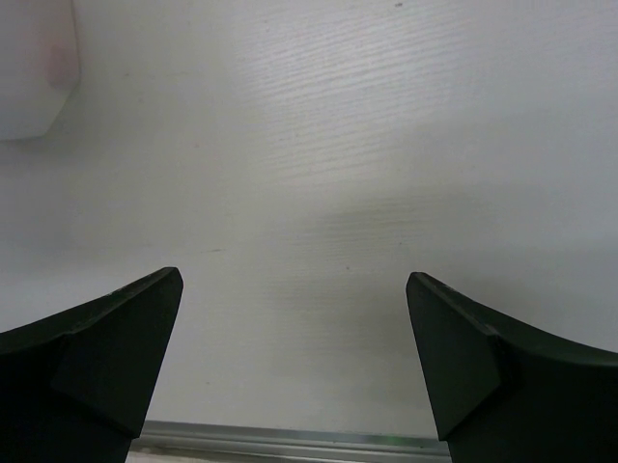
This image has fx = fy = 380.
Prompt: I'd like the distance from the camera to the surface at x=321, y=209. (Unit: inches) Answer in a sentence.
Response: In camera coordinates, the surface at x=321, y=209 has a depth of 10.5 in.

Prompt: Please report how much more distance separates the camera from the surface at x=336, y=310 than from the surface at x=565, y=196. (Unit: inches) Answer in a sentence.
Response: Subtracting the depth of the surface at x=565, y=196 from that of the surface at x=336, y=310 gives 2.1 in.

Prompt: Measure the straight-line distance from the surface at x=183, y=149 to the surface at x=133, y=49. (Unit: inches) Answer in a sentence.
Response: Measured point to point, the surface at x=183, y=149 and the surface at x=133, y=49 are 3.3 in apart.

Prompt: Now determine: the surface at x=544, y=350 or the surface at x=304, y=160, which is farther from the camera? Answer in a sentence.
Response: Seen from the camera, of the surface at x=544, y=350 and the surface at x=304, y=160 the further one is the surface at x=304, y=160.

